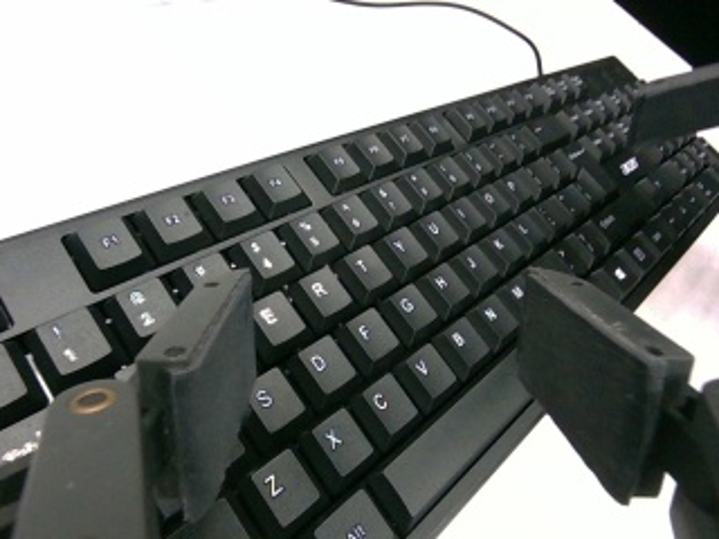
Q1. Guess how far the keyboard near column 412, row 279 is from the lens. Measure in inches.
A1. 6.8 in

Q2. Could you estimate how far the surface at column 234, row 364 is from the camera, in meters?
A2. 0.087 m

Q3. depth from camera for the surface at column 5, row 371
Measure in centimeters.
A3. 10.7 cm

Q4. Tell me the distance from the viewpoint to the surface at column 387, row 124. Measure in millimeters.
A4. 210 mm

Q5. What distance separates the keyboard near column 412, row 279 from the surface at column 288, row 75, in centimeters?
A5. 12.9 cm

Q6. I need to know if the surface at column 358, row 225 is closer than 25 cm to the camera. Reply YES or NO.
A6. YES

